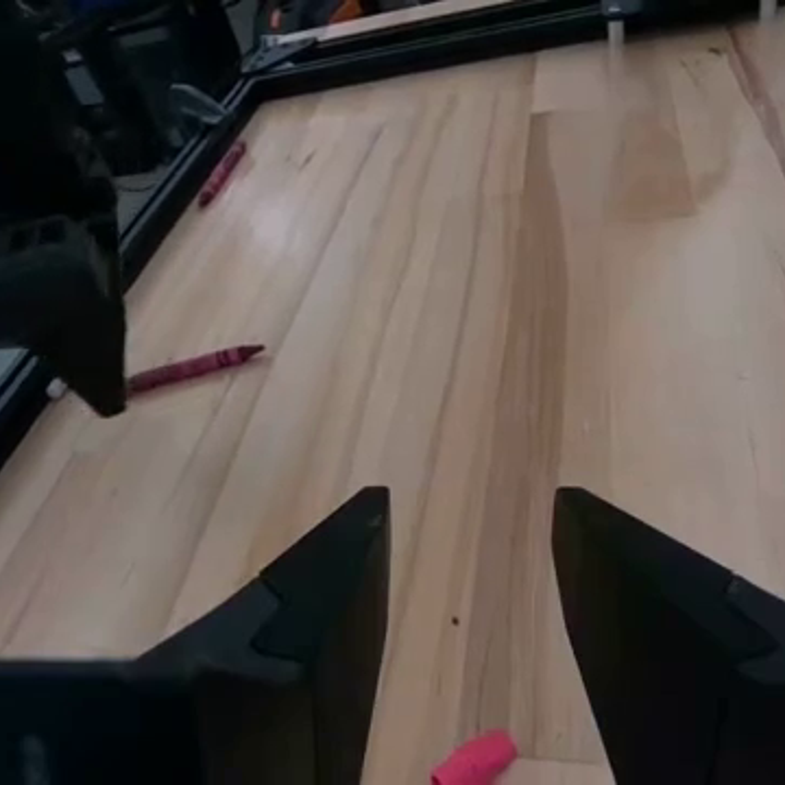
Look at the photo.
1. If the pink stub near (487, 753) were spun around to face directly toward the pink-red crayon near (225, 358), which side of the picture would it be facing, right or left?
left
2. Shifting the pink-red crayon near (225, 358) which way, left or right in the camera view, would widen the horizontal gap between it and the pink stub near (487, 753)?
left
